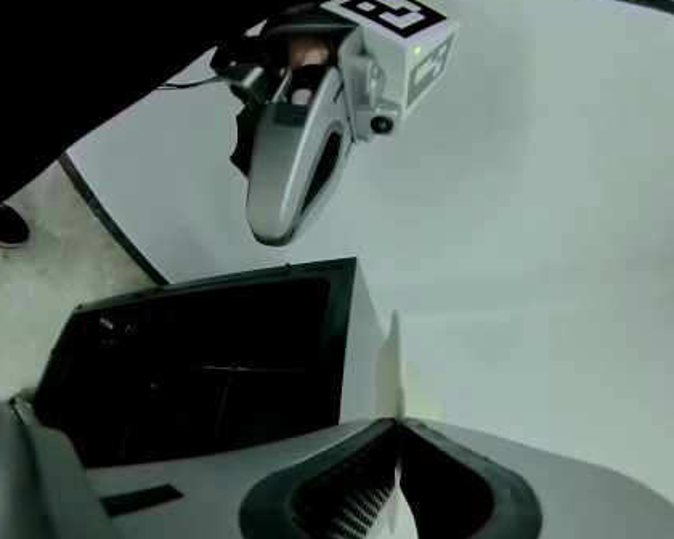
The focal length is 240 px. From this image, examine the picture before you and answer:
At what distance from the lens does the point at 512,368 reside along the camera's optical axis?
1.924 feet

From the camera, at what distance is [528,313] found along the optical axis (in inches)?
26.96

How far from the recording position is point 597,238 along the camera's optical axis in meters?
0.53

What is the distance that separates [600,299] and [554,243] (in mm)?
379

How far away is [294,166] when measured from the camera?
0.12 meters

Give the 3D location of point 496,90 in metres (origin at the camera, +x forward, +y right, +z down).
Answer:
(0.408, 0.319, -0.412)

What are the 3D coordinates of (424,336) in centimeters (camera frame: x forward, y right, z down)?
(76.9, 29.5, 22.7)

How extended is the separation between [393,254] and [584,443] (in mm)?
833

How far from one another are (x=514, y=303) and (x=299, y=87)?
91.5 cm

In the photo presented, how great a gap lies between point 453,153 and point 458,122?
0.238ft

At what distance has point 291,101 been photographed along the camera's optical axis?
0.405ft

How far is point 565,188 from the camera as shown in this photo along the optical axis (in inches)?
19.02

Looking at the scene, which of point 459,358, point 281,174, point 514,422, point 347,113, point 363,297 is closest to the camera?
point 281,174

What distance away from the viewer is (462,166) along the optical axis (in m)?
0.53

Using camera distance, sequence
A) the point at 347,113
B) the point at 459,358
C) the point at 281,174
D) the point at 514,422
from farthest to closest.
the point at 459,358, the point at 514,422, the point at 347,113, the point at 281,174

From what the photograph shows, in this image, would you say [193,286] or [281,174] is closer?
[281,174]

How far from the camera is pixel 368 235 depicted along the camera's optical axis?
2.347ft

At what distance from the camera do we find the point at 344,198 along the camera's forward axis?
652 millimetres

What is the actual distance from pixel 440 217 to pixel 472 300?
14.30 inches

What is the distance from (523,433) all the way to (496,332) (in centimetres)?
34.4

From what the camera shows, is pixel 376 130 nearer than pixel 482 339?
Yes

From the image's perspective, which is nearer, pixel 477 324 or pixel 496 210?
pixel 496 210

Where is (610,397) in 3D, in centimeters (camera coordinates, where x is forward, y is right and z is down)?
(38.2, 82.9, 37.7)
